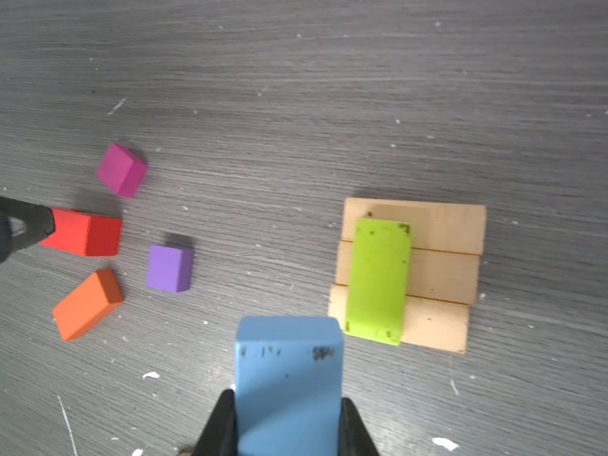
1. From the viewpoint of someone standing in front of the camera but facing toward the lens, on which side, left or right, does the orange rectangular block near (88, 304) sit relative to the wood block tower?
right
2. Viewing this image upside down (turned, not mirrored), which side of the orange rectangular block near (88, 304) is the wood block tower on, left or right?
left
3. If someone who confuses left with right were asked to point at the object on the left here, which would they point at, the red rectangular block near (86, 233) or the light blue rectangular block near (287, 354)?
the light blue rectangular block
4. If a torch held at the camera lights two identical objects, which ends up lit more weakly, the wood block tower or the light blue rectangular block near (287, 354)?
the wood block tower
5. Which of the lime green rectangular block near (377, 282) or the red rectangular block near (86, 233) does not have the other one to its right, from the camera's view?
the lime green rectangular block
